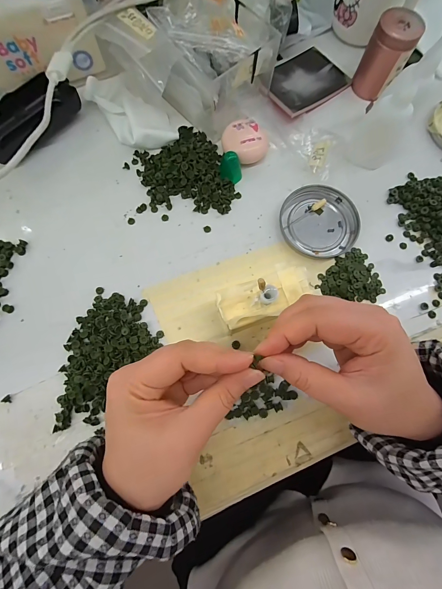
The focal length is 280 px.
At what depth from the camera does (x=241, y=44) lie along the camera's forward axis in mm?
275

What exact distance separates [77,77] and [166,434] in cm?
38.4

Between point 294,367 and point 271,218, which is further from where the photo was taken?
point 271,218

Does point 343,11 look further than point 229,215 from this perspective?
Yes

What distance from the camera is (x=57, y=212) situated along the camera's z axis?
0.969ft

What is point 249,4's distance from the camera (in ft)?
0.95

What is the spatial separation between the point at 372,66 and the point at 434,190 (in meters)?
0.15

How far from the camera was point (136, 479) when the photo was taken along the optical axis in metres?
0.16

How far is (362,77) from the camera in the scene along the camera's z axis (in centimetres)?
33.1

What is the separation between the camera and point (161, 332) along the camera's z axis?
0.26 metres

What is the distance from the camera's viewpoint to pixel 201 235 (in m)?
0.29

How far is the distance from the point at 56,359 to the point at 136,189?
0.18m

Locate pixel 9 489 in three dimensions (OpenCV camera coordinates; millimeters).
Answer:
(-169, 157, 225)

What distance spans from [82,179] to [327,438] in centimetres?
34.8

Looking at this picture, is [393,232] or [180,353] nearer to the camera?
[180,353]

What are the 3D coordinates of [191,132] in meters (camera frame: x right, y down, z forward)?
(-0.032, -0.178, 0.320)

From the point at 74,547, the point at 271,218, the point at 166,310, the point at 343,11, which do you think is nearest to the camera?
the point at 74,547

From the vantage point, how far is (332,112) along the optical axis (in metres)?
0.33

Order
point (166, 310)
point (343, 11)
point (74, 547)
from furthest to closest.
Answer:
1. point (343, 11)
2. point (166, 310)
3. point (74, 547)

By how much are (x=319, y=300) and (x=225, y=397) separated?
0.09m

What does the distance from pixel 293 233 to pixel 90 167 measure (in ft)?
0.74

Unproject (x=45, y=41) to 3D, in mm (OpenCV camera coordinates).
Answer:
(-174, -249, 292)

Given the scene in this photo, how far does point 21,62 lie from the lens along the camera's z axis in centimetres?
30.0
